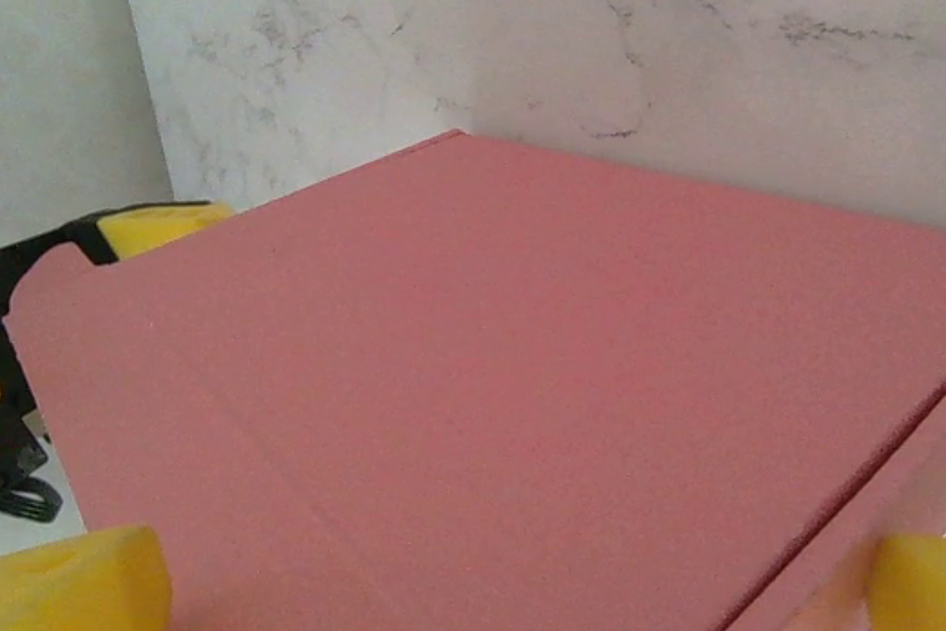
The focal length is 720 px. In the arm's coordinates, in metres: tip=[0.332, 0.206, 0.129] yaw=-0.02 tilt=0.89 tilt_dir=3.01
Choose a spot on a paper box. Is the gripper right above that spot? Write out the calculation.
Paper box: at (484, 428)
Where the gripper would land: (518, 566)
Gap right in the image ≈ -0.026 m
Gap up in the image ≈ 0.003 m
Image right, in the arm's axes = (cos(yaw), sin(yaw)) = (cos(-0.02), sin(-0.02)) = (1.000, -0.020)
Image up, in the arm's axes = (-sin(yaw), cos(yaw)) = (0.020, 1.000)
Move = gap right × image right + gap up × image up = -0.026 × (1.000, -0.020) + 0.003 × (0.020, 1.000) = (-0.026, 0.004) m
New position = tip + move = (0.332, 0.206) + (-0.026, 0.004) = (0.306, 0.210) m
Length of the move = √((-0.026)² + 0.004²) = 0.026 m
Lined up (within 0.02 m)? 0.026 ≥ 0.02, so no
